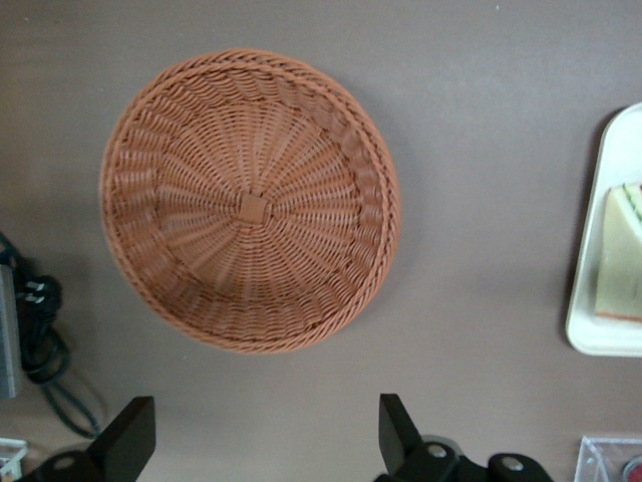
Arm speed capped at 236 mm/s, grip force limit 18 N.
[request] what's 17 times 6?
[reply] 102
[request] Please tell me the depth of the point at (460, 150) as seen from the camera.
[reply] Approximately 0.397 meters
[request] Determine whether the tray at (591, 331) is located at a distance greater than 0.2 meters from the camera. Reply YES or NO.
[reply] YES
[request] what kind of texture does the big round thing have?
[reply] It has a woven wicker texture with strands radiating from the center.
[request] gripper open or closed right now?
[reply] It's open, with a wide gap between the two black fingers.
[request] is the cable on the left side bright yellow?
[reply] No, the cable on the left is dark, close to black.
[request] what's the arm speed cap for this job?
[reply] 236 mm/s
